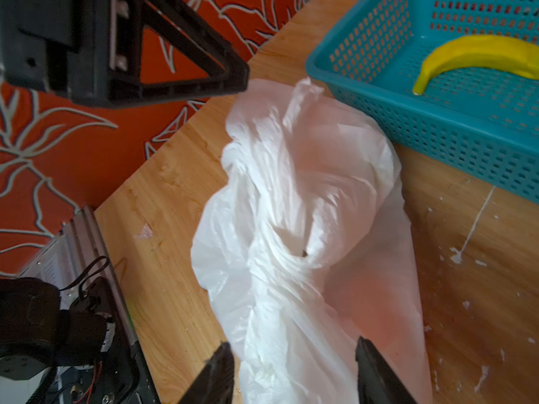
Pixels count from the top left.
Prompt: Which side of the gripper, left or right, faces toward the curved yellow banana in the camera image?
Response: right

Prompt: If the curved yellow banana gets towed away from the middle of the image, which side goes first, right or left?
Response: right

